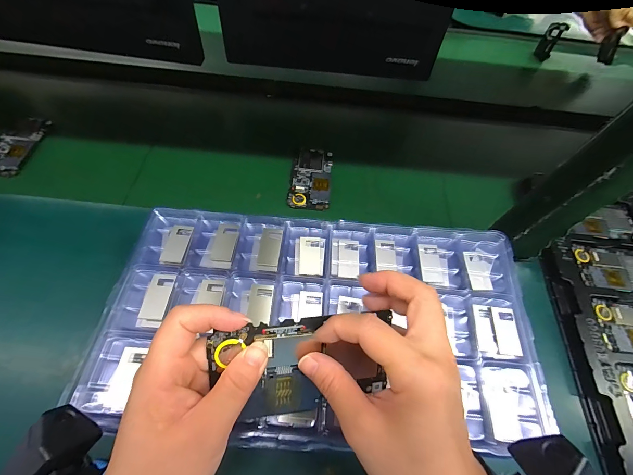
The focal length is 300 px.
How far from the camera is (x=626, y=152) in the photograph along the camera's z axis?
24.0cm

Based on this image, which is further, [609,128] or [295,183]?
[295,183]

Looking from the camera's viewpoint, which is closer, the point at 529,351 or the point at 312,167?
the point at 529,351

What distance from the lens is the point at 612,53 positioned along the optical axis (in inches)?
27.29

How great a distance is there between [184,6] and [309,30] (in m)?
0.21

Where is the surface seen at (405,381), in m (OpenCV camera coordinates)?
(0.045, 0.073, 0.150)

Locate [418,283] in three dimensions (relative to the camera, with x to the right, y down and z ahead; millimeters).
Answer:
(64, 29, 186)

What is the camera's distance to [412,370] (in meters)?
0.15

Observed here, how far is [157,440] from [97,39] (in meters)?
0.66

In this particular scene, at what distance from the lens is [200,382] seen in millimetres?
186

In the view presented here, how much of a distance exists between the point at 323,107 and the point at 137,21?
0.37 meters

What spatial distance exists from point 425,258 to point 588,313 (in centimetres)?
26.0

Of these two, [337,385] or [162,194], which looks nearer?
[337,385]

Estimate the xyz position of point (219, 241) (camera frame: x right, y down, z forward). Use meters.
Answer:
(-0.103, 0.005, 0.312)

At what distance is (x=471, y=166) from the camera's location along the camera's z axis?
1.945 feet

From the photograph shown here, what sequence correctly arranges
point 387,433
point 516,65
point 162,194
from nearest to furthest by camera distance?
point 387,433 < point 162,194 < point 516,65

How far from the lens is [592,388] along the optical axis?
0.35 meters

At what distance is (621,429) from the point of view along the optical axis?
325 millimetres

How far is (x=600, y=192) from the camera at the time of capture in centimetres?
27.8

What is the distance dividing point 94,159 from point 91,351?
376 mm

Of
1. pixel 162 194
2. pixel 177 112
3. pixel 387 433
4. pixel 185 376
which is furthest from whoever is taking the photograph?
pixel 177 112

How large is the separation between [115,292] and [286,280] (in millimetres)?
154

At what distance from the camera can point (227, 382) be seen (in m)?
0.17
